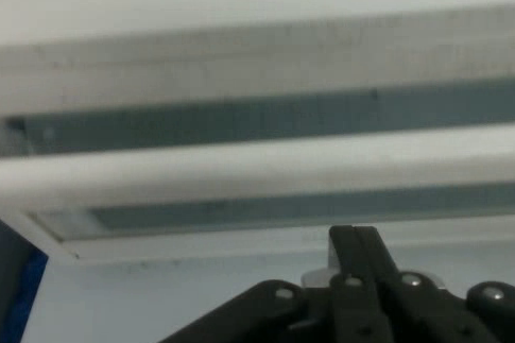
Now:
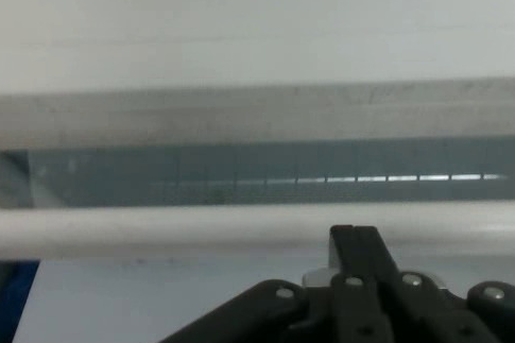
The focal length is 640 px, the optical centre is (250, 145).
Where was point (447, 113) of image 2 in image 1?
[435, 52]
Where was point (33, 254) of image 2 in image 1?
[37, 200]
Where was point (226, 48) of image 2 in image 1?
out of view
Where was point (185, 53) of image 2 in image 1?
[180, 1]
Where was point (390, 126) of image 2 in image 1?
[381, 71]
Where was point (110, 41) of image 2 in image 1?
out of view
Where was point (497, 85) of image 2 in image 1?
[481, 17]
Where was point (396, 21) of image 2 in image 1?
out of view
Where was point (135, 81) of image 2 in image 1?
[133, 28]
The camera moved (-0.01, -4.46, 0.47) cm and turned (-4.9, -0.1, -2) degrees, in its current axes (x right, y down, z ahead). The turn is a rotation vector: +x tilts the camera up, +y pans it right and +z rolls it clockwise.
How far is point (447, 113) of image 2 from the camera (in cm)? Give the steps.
Same point in image 1: (435, 52)
Lens distortion: small
Without the rotation = (435, 52) rotated by (4.9, 0.1, 2) degrees = (443, 2)
Shift in y = 2 − 113 = -111 px
Pixels from centre = 2 − 145 = -143 px
Depth = (focal length × move down − pixels from centre × move ahead) ÷ shift = (640 × (-4.46) − (-143) × 0.47) ÷ (-111) = (-2854.4 − (-67.21)) ÷ (-111) = -2787.19 ÷ (-111) = 25.1 cm
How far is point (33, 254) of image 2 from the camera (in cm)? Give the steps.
Same point in image 1: (37, 200)
Lens distortion: small
Without the rotation = (37, 200) rotated by (4.9, 0.1, 2) degrees = (38, 138)
Shift in y = 138 − 254 = -116 px
Pixels from centre = 138 − 145 = -7 px
Depth = (focal length × move down − pixels from centre × move ahead) ÷ shift = (640 × (-4.46) − (-7) × 0.47) ÷ (-116) = (-2854.4 − (-3.29)) ÷ (-116) = -2851.11 ÷ (-116) = 24.6 cm
